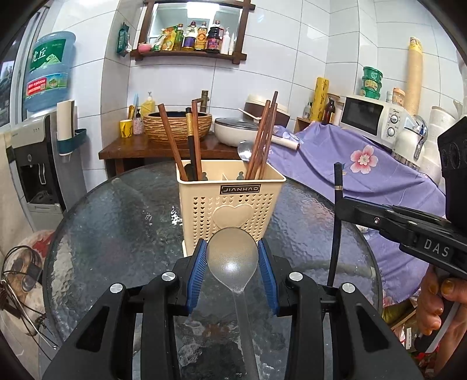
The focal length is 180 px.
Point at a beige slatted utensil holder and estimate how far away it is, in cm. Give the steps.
Position in the image: (224, 201)
Edges: (181, 209), (276, 198)
Span in pixels = √((276 - 181)² + (209 - 198)²) = 96 px
True span ≈ 13.0 cm
Depth = focal length · true span / span in pixels = 180 · 13.0 / 96 = 24.4 cm
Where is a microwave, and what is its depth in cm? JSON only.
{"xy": [378, 120], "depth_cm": 66.4}
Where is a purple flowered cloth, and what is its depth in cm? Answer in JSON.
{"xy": [373, 177], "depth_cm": 63.2}
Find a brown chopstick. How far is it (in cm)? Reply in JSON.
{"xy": [161, 107], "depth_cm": 17.7}
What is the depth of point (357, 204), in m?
0.118
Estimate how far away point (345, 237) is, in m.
0.394
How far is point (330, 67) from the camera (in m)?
1.014
